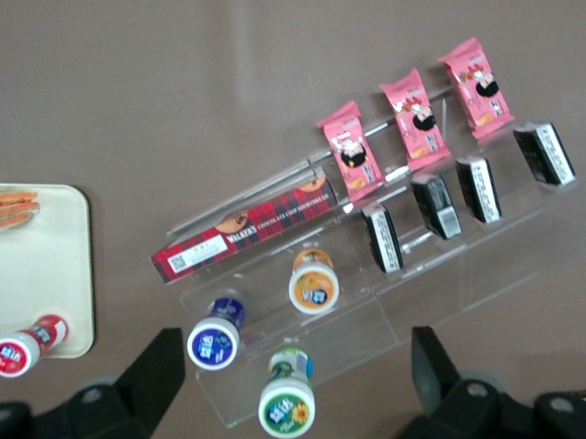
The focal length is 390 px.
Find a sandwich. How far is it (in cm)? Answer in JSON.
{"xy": [13, 208], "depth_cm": 55.0}
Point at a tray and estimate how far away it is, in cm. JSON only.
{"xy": [43, 268], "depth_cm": 58.2}
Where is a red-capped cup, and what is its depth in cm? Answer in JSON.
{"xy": [24, 348], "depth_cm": 51.0}
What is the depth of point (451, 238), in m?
0.452
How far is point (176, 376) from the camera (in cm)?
13.3
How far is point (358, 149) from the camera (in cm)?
51.2
